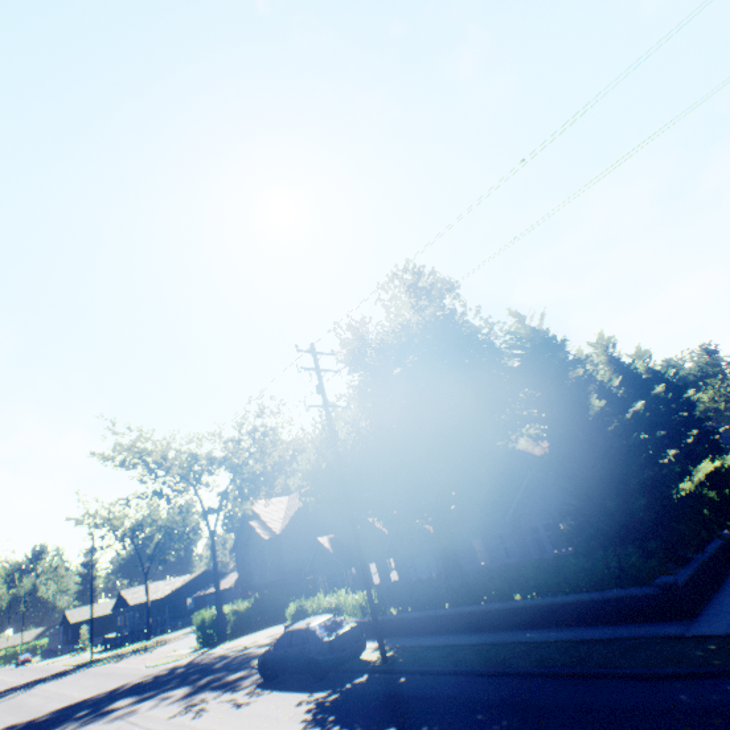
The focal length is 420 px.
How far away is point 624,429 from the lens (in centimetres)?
1829

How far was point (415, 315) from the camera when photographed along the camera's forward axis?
17600 mm

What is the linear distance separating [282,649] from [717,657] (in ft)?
43.5

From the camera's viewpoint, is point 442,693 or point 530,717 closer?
point 530,717

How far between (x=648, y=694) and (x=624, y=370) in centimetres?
1709

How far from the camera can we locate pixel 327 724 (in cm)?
1051

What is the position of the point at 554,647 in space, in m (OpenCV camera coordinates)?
(4.90, 7.37, 11.40)

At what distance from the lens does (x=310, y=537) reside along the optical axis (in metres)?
44.4

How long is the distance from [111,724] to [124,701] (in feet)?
13.6

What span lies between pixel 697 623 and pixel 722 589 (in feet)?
10.3

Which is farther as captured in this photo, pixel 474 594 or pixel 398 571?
pixel 398 571

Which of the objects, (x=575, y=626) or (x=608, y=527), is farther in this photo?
(x=608, y=527)

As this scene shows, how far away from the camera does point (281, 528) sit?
42859 millimetres

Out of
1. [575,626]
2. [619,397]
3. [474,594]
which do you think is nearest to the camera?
[575,626]

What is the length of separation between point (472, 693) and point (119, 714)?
15.6m

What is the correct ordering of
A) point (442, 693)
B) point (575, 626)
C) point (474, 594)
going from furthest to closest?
point (474, 594), point (575, 626), point (442, 693)

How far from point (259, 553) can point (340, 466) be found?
3386 centimetres

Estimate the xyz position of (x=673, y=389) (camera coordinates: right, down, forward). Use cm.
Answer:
(1862, 154, 2636)

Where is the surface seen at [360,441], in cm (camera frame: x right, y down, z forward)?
(-21, 293, 1616)

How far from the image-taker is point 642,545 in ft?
45.5

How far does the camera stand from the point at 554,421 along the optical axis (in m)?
15.9

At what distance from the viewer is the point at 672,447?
21.0 meters

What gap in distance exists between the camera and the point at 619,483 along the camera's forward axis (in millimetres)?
14530
